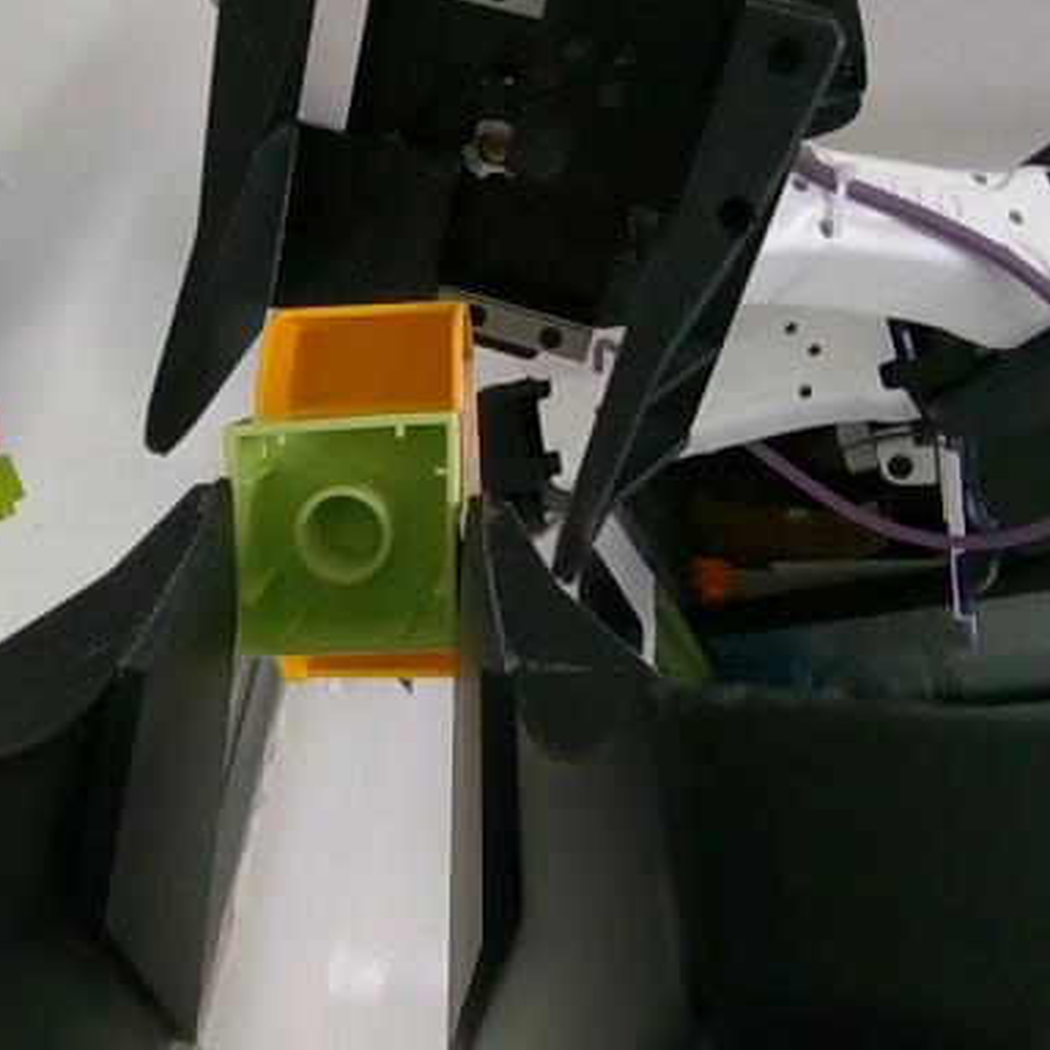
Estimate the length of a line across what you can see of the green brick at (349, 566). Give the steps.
Real size ≈ 3.0 cm
Opposite edges: (342, 421), (354, 651)
Size in pixels = √((354 − 342)² + (651 − 421)²) = 230 px
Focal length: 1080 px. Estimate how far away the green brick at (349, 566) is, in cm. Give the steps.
Depth = focal length × real size / size in pixels = 1080 × 3.0 / 230 = 14.1 cm
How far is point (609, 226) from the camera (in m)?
0.258
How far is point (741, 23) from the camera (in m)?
0.215
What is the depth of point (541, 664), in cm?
8.5
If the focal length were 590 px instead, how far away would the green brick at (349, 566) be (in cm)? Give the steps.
Depth = focal length × real size / size in pixels = 590 × 3.0 / 230 = 7.7 cm
